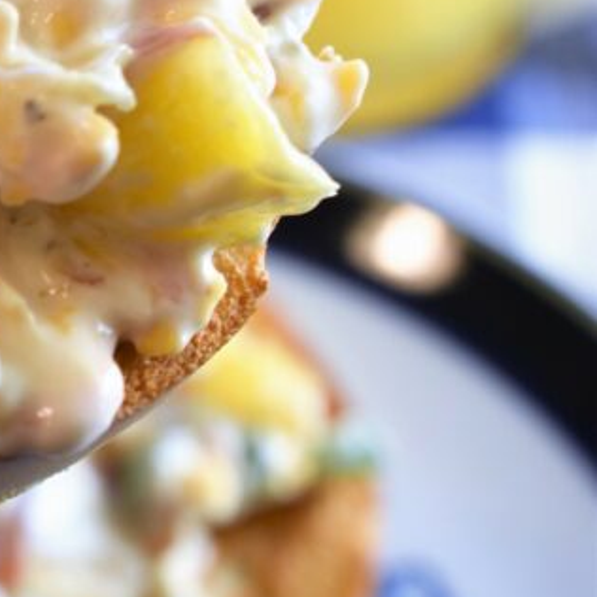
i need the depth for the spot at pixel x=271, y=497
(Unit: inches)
15.7 in
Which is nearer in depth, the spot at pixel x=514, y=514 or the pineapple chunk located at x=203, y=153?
the pineapple chunk located at x=203, y=153
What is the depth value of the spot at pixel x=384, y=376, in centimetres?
42.9 cm
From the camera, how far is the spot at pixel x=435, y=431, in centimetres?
42.1 cm
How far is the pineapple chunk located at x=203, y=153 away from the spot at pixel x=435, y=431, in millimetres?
182 mm
